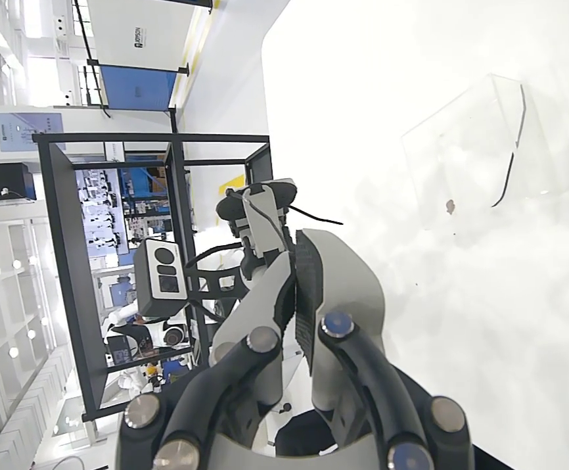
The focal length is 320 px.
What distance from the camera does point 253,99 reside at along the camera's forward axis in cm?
219.4

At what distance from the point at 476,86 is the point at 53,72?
229.86 inches

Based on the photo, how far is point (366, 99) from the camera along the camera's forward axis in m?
0.389

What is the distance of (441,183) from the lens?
0.306 meters

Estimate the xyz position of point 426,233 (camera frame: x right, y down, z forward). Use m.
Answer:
(0.150, 0.000, 0.331)

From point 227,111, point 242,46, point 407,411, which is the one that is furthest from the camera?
point 227,111

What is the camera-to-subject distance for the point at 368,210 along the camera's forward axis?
416 millimetres

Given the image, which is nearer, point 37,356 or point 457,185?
point 457,185

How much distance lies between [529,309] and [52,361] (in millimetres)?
5893

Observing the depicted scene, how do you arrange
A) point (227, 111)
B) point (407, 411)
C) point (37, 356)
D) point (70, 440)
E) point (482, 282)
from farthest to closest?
1. point (37, 356)
2. point (70, 440)
3. point (227, 111)
4. point (482, 282)
5. point (407, 411)

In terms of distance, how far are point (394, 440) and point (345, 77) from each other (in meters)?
0.445

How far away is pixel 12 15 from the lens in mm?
4172

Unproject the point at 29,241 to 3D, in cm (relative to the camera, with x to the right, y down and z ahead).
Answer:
(-364.7, 10.9, 460.4)

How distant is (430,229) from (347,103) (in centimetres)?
21.2

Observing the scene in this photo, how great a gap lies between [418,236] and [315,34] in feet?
1.166

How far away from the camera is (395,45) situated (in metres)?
0.334

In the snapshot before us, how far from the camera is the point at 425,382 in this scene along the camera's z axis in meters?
0.358

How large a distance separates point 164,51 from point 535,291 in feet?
13.247

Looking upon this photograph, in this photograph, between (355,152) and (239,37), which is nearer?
(355,152)

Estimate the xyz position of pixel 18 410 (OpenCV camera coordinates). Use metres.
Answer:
(-3.294, 2.172, 3.924)

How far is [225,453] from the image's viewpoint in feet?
0.202

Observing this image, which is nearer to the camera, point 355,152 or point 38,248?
point 355,152

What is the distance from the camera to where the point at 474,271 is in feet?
0.937
